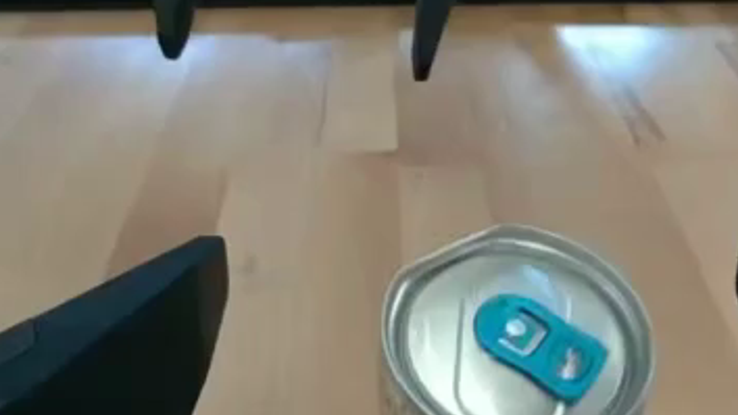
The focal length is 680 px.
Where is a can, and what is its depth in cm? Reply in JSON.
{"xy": [515, 338], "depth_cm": 12.8}
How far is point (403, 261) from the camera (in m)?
0.32
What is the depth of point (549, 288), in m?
0.14
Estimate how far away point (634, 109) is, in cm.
42.8
